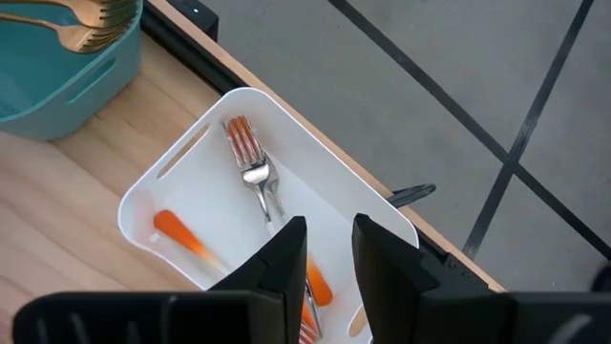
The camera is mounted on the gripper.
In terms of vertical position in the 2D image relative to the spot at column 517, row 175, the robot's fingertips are further down.
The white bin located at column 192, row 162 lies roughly 20.3 centimetres from the fingertips.
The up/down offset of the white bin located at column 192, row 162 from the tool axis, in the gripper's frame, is 3.3 centimetres down.
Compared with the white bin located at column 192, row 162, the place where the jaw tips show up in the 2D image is lower.
